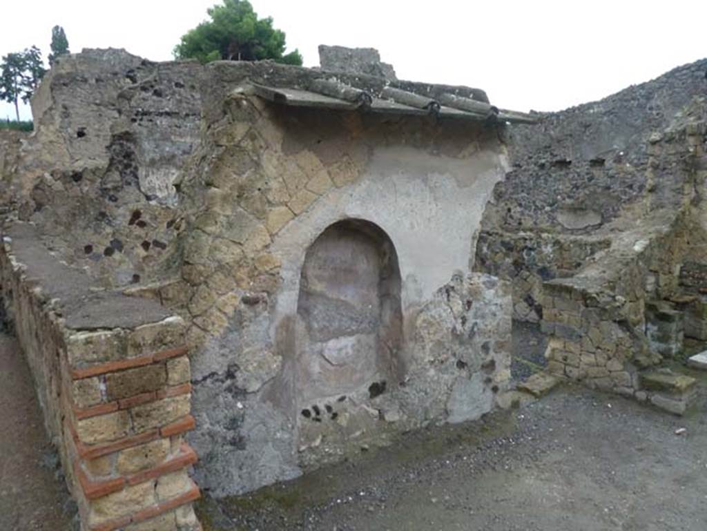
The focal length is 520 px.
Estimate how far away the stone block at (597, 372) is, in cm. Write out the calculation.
Opposite edges: (588, 372), (609, 372)
True span ≈ 24.6 cm
Span in pixels = 609 - 588 = 21 px
Distance from the camera = focal length * true span / span in pixels = 520 * 24.6 / 21 = 609.1 cm
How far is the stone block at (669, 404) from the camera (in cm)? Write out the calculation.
Opposite edges: (650, 401), (687, 407)
True span ≈ 38.9 cm
Span in pixels = sqrt((687 - 650)^2 + (407 - 401)^2) = 37 px
Distance from the camera = focal length * true span / span in pixels = 520 * 38.9 / 37 = 546.7 cm
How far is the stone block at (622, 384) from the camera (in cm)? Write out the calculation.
Opposite edges: (625, 370), (625, 395)
True span ≈ 27.6 cm
Span in pixels = 395 - 370 = 25 px
Distance from the camera = focal length * true span / span in pixels = 520 * 27.6 / 25 = 574.1 cm
